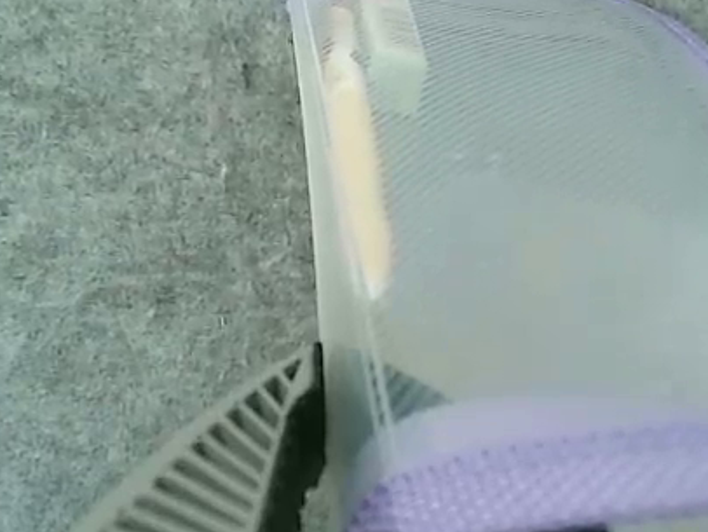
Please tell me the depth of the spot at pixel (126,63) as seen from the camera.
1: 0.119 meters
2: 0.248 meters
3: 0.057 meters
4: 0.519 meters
2
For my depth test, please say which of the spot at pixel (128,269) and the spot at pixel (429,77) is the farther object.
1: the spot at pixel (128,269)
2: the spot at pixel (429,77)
1
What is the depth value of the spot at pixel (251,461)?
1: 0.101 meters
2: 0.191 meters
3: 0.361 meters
1
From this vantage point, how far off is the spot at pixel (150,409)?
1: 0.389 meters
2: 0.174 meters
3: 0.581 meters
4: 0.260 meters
4
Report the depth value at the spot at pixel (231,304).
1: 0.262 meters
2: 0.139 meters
1
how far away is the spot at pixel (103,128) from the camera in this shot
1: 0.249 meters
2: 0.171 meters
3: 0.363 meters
1
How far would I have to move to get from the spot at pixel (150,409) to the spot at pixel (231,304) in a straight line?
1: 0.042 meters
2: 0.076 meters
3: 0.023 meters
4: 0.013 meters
1
